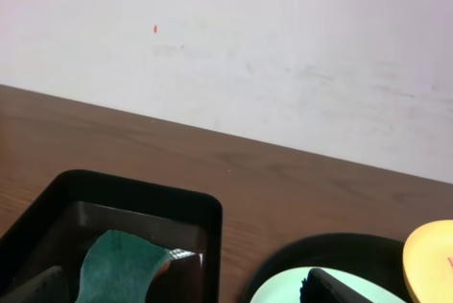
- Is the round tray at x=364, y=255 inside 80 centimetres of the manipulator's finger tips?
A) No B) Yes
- B
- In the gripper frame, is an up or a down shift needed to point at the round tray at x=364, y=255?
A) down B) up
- A
